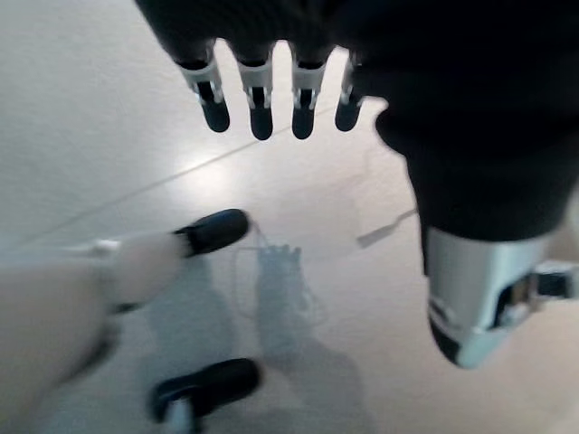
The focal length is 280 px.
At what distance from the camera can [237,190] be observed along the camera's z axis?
1.926 ft

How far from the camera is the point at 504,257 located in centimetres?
11.2

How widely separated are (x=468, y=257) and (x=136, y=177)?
60.8 cm

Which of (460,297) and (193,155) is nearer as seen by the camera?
(460,297)

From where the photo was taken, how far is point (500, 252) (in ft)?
0.367

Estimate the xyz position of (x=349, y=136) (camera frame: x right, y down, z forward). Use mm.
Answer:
(122, -215, 636)

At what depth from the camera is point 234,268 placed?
22.44 inches

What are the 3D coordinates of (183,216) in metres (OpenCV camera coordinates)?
(-0.226, -0.032, 0.568)

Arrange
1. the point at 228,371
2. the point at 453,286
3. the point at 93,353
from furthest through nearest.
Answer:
the point at 228,371
the point at 93,353
the point at 453,286

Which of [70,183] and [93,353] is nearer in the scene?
[93,353]

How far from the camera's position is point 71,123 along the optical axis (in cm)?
56.2

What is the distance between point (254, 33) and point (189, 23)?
18 mm

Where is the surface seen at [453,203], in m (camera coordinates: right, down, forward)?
(0.063, -0.011, 0.113)

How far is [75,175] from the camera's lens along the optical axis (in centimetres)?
55.2

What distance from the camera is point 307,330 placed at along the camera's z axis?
0.577m

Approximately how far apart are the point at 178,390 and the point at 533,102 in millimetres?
615

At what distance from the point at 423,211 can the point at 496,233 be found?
3.5 centimetres

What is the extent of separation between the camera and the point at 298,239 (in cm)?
59.2

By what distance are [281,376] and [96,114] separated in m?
0.648

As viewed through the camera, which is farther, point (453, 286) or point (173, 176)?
point (173, 176)

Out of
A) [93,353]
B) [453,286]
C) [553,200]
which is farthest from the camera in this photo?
[93,353]

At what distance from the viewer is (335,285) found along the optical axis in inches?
23.30

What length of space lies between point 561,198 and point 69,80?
30.95 inches
